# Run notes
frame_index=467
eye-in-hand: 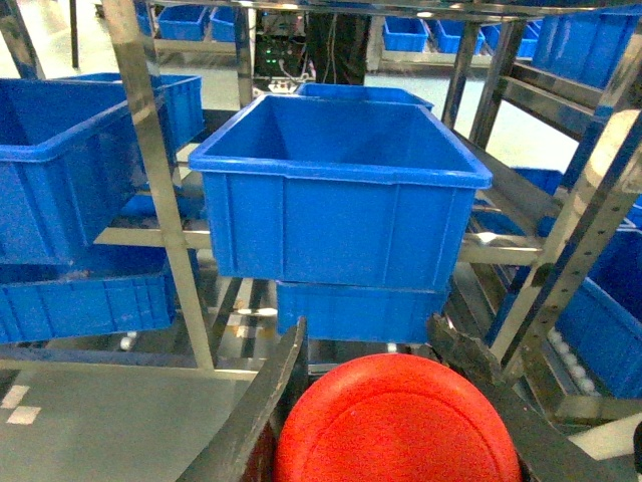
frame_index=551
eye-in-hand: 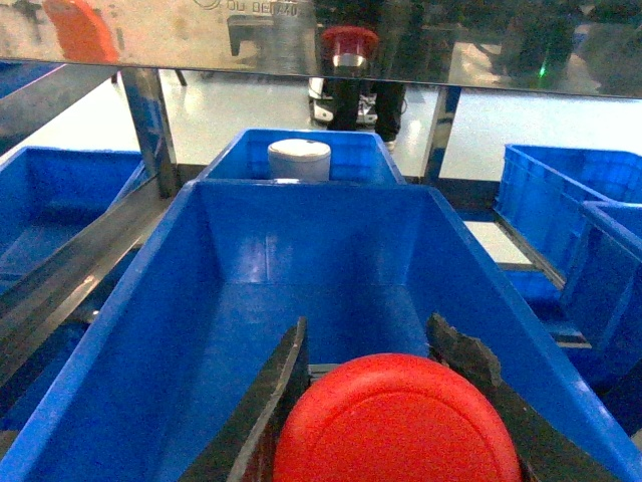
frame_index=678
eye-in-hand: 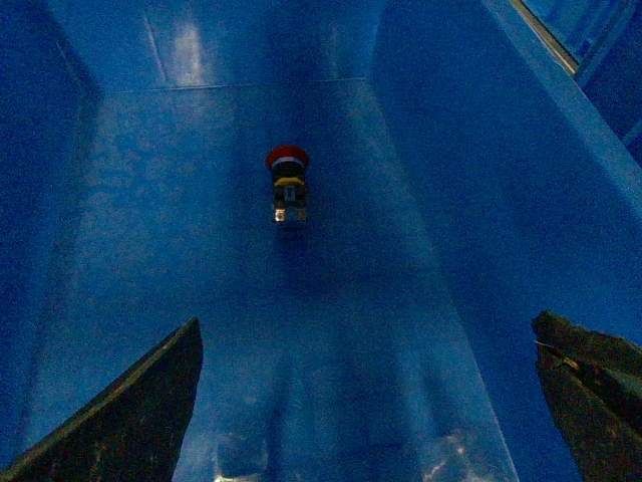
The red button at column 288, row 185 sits thirteen inches from the camera.
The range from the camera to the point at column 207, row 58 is sixteen inches.
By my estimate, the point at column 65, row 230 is thirteen inches from the camera.
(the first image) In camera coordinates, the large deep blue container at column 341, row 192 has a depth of nineteen inches.
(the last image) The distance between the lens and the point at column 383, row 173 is fifteen inches.
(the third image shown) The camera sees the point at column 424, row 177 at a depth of fourteen inches.
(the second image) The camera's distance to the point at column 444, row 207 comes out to twenty-one inches.
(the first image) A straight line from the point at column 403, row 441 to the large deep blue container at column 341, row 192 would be seventeen inches long.
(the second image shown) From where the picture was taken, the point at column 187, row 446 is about sixteen inches away.
